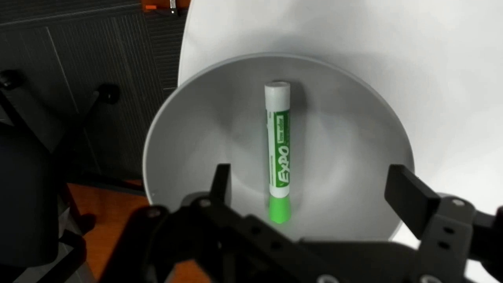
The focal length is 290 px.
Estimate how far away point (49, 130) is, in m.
1.12
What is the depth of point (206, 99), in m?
0.19
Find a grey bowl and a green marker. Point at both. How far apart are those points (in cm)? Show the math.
Grey bowl: at (346, 138), depth ~ 22.6 cm
Green marker: at (279, 153), depth ~ 21.6 cm
Offset in the image plane ~ 5.4 cm
Depth offset = 22.6 - 21.6 = 1.0 cm
Total distance = sqrt(offset in the image plane**2 + depth offset**2) = sqrt(5.4**2 + 1.0**2) = 5.5 cm
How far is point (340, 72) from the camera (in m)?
0.15
